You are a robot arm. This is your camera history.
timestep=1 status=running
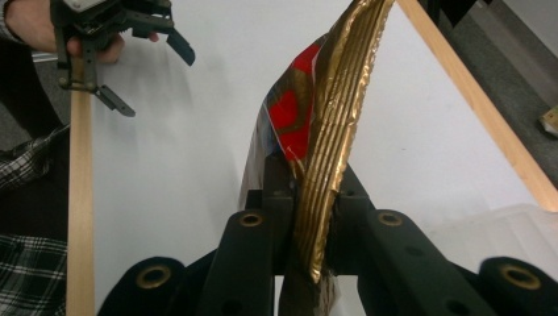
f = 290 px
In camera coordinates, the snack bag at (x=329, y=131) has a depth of 79 millimetres.
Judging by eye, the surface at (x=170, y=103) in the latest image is 374 millimetres from the camera.
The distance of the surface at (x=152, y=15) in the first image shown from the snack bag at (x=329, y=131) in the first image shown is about 335 millimetres.
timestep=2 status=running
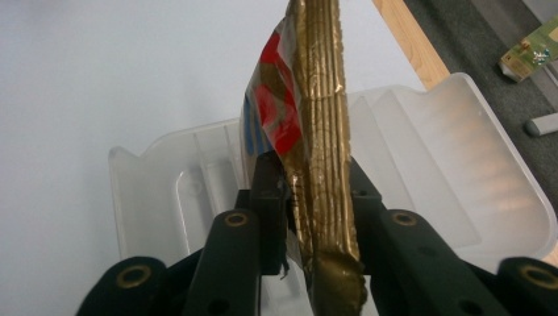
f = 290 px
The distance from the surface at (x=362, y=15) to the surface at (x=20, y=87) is 361 millimetres.
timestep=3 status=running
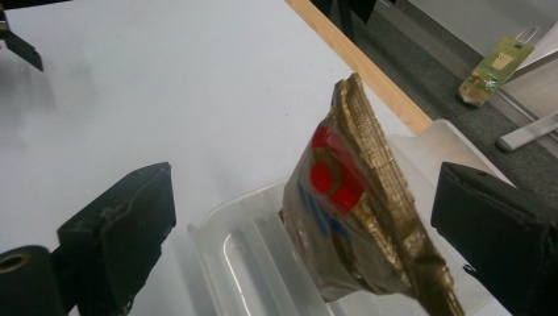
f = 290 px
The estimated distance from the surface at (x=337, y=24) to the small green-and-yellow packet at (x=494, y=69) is 778 millimetres.
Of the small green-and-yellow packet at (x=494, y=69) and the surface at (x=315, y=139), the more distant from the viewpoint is the small green-and-yellow packet at (x=494, y=69).
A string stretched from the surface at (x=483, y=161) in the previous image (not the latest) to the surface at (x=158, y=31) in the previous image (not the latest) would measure 318 millimetres.
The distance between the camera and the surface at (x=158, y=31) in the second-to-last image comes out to 299 millimetres.
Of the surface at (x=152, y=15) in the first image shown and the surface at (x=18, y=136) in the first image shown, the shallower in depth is the surface at (x=152, y=15) in the first image shown.
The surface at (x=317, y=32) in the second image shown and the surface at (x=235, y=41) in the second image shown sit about 266 millimetres from each other.
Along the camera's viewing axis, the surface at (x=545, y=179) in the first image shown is 390 millimetres out.
